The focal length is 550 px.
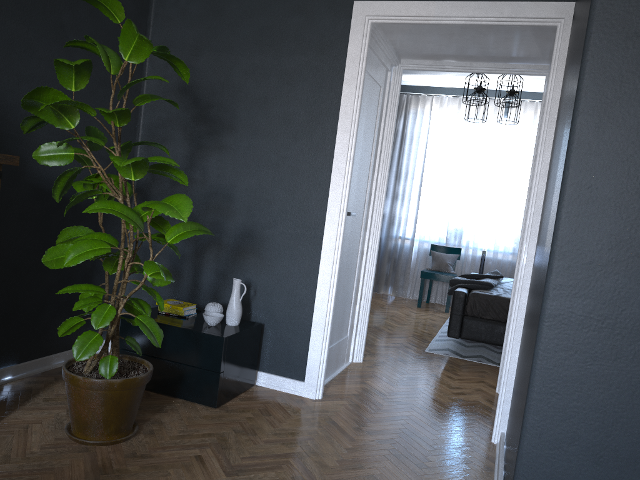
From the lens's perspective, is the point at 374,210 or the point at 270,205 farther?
the point at 374,210

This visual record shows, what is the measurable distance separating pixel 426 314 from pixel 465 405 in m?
3.17

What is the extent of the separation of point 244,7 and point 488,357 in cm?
341

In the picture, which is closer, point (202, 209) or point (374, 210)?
point (202, 209)

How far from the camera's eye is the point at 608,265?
1.72m

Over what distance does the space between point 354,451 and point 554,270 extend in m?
1.36

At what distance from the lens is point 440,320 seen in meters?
6.29

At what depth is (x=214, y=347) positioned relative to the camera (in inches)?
114

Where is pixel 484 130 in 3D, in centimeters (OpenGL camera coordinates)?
(215, 155, -723)

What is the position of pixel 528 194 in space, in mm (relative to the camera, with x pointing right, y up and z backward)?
(1404, 365, -3732)

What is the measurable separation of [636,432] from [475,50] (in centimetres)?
259

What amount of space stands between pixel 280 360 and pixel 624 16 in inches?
96.6

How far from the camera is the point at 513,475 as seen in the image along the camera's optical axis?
1.86 m

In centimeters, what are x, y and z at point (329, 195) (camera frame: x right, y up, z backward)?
(6, 31, -317)

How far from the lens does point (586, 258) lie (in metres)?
1.74

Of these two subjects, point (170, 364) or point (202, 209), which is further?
point (202, 209)

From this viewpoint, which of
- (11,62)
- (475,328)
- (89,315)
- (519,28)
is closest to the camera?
(11,62)

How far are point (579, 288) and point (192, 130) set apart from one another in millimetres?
2529

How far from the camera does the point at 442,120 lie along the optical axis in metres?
7.44

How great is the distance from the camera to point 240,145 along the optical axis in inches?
133

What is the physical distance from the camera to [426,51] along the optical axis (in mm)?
3689

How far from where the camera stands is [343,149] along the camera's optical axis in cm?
313

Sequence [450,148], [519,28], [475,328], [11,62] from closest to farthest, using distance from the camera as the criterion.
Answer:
[11,62], [519,28], [475,328], [450,148]
